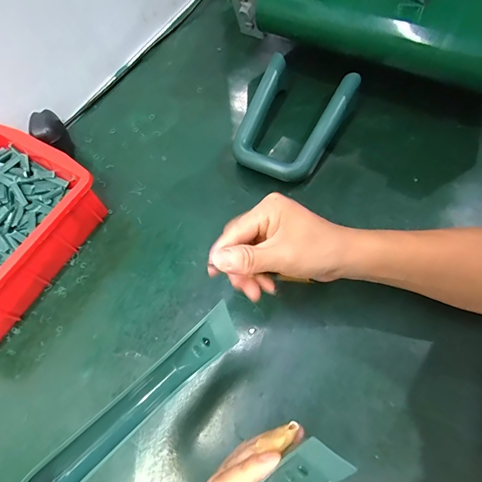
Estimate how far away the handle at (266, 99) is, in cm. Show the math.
Endpoints: (349, 73), (297, 181)
Real size ~ 15.2 cm
Apparent size = sqrt((349 - 297)**2 + (181 - 73)**2) = 120 px
Focal length ~ 330 px
Distance from the camera = focal length * real size / apparent size = 330 * 15.2 / 120 = 41.8 cm
